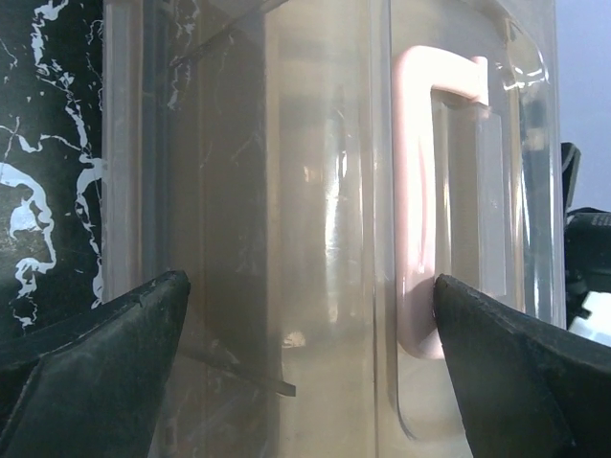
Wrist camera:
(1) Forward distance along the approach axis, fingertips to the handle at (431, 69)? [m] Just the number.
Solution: 0.062
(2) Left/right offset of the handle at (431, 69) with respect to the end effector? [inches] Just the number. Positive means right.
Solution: +1.8
